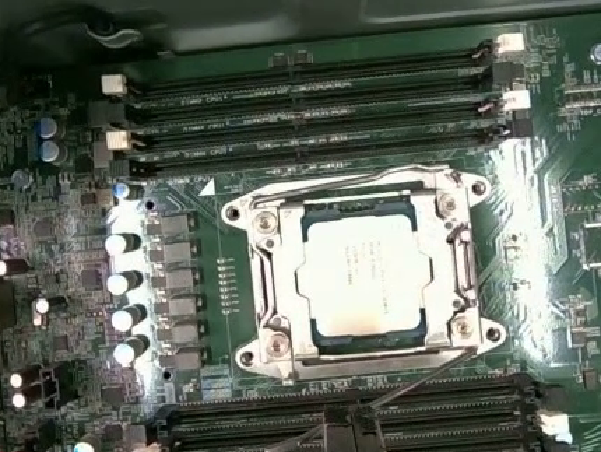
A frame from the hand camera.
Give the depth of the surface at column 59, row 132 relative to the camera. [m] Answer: 0.211 m.
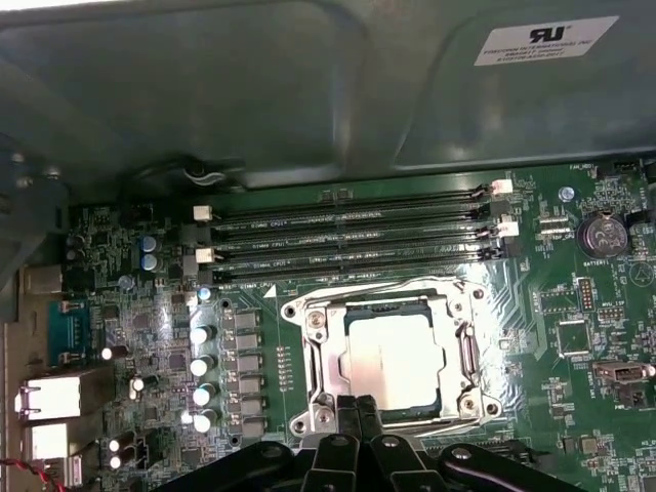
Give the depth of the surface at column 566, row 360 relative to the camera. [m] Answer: 0.199 m.
